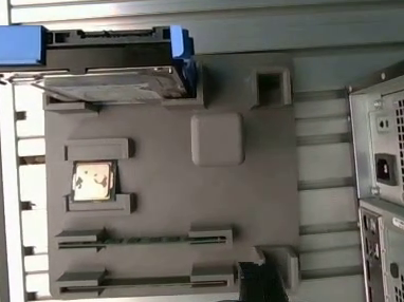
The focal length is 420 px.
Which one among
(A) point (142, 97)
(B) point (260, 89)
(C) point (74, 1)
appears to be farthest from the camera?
(C) point (74, 1)

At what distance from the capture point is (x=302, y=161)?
36.9cm

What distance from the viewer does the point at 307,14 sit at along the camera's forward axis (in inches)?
14.38

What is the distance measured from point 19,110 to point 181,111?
5.67 inches

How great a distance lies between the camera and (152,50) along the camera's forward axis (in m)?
0.216

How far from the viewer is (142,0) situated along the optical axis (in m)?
0.370

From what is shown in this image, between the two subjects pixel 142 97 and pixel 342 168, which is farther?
pixel 342 168

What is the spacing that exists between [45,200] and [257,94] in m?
0.204

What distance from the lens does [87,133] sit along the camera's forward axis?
1.207 ft

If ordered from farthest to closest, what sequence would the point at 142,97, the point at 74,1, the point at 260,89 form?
the point at 74,1, the point at 260,89, the point at 142,97

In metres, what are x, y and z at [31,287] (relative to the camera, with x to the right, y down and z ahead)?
(-0.149, 0.118, 0.382)

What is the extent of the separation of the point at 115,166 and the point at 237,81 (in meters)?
0.128

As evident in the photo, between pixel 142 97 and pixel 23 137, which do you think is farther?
pixel 23 137

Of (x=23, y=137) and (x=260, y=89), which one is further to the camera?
(x=23, y=137)

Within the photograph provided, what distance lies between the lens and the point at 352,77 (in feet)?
1.198

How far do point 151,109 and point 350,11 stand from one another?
0.200m

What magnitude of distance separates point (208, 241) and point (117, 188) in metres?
0.090

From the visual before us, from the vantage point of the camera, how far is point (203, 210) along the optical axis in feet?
1.207

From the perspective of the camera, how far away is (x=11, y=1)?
0.375 meters

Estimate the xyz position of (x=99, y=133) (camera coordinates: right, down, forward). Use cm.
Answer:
(-8.8, -1.6, 36.7)

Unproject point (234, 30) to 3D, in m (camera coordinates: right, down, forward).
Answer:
(0.029, -0.109, 0.368)

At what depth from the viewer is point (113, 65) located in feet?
0.716

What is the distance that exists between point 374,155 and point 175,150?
169 millimetres
